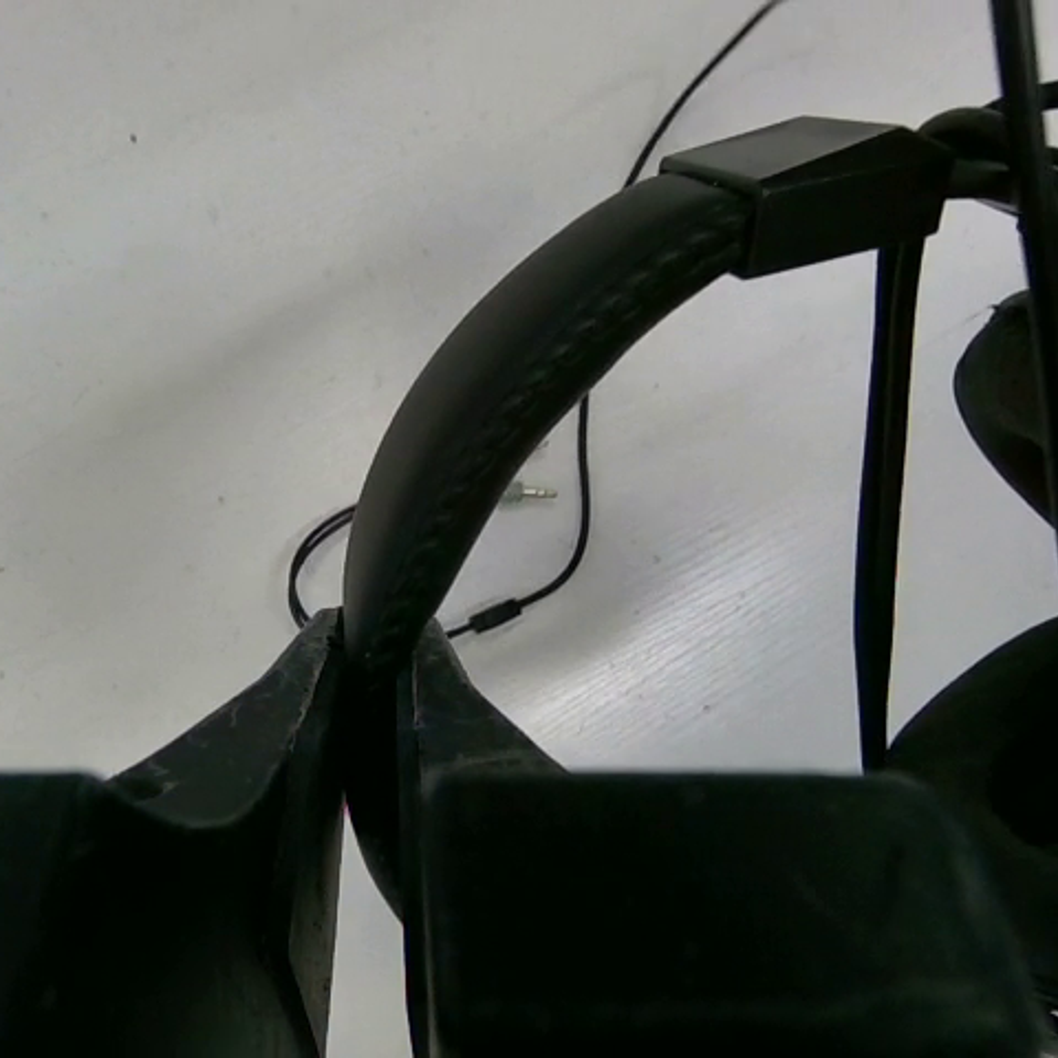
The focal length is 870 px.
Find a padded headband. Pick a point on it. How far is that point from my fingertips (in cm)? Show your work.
Where the fingertips would meet: pixel (379, 634), depth ≈ 14.9 cm
Padded headband: pixel (591, 292), depth ≈ 10.1 cm
Ahead = object depth − fingertip depth = 10.1 − 14.9 = -4.8 cm
Right of the fingertips ≈ 2.7 cm
Down from the fingertips ≈ -4.5 cm
Straight-line distance = √(ahead² + right² + down²) = √((-4.8)² + 2.7² + (-4.5)²) = 7.1 cm
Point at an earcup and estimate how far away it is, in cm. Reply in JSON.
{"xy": [988, 743], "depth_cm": 16.4}
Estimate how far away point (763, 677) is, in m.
0.36
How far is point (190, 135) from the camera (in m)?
0.36
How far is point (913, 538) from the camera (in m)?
0.37
